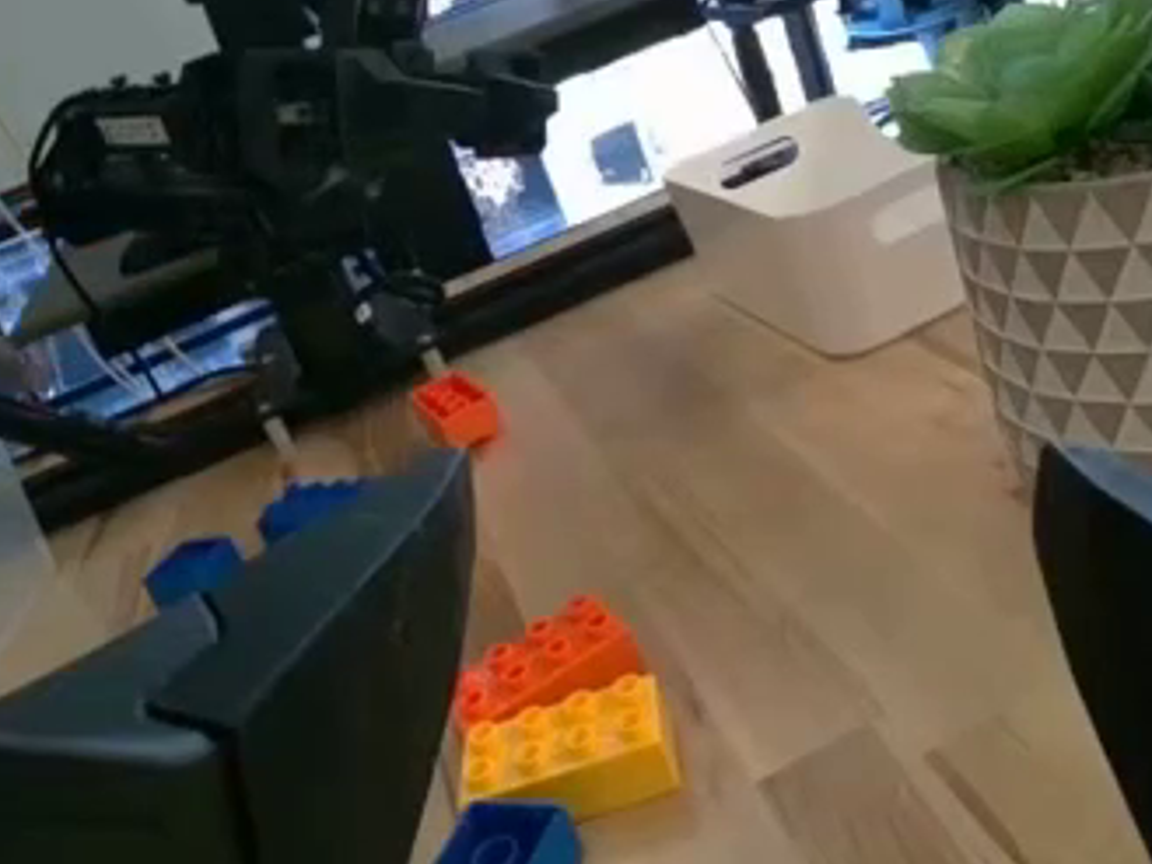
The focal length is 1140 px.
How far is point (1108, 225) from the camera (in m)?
0.325
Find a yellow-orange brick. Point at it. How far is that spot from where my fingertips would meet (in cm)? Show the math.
Where the fingertips would meet: pixel (766, 490), depth ≈ 10.9 cm
Yellow-orange brick: pixel (579, 753), depth ≈ 33.7 cm
Ahead = object depth - fingertip depth = 33.7 - 10.9 = 22.8 cm
Right of the fingertips ≈ -3.3 cm
Down from the fingertips ≈ 11.8 cm
Total distance = √(ahead² + right² + down²) = √(22.8² + (-3.3)² + 11.8²) = 25.9 cm
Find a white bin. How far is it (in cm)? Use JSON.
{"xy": [814, 218], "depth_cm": 53.3}
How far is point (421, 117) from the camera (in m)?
0.564
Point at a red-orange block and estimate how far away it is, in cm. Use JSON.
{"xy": [572, 655], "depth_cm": 38.4}
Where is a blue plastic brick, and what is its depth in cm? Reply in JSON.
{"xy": [523, 858], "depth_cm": 30.6}
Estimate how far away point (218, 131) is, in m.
0.667
